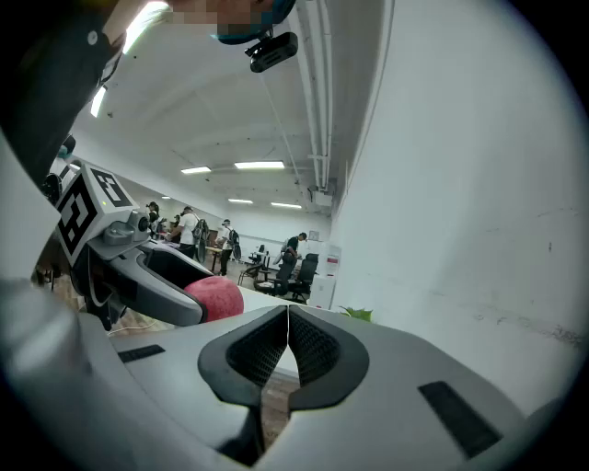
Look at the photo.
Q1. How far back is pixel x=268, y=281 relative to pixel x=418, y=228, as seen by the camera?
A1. Around 209 cm.

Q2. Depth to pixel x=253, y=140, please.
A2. Around 289 cm.

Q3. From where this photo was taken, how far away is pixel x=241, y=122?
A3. Around 235 cm.

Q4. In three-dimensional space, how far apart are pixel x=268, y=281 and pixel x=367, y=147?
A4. Around 237 cm.

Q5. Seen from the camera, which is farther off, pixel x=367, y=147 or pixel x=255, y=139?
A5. Pixel x=255, y=139.

